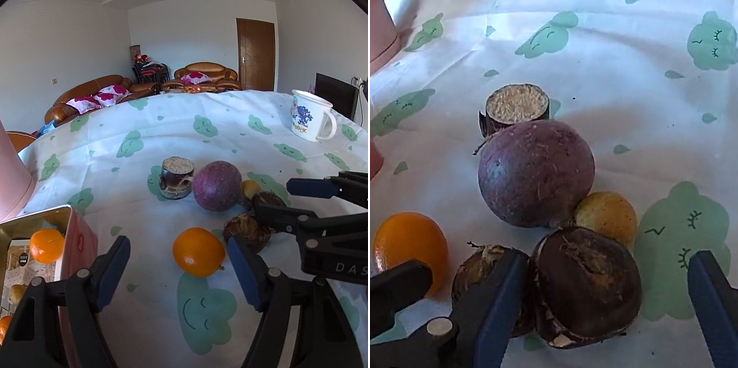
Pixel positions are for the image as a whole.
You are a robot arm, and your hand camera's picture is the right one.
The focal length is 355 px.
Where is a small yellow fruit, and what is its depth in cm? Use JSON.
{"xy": [606, 216], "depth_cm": 14.2}
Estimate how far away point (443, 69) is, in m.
0.294
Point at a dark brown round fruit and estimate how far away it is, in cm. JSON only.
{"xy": [586, 285], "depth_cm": 10.9}
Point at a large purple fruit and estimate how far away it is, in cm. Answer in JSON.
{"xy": [535, 172], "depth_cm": 13.6}
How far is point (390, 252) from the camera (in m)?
0.126
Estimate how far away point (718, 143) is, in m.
0.189
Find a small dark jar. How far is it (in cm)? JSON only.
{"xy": [517, 106], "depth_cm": 18.1}
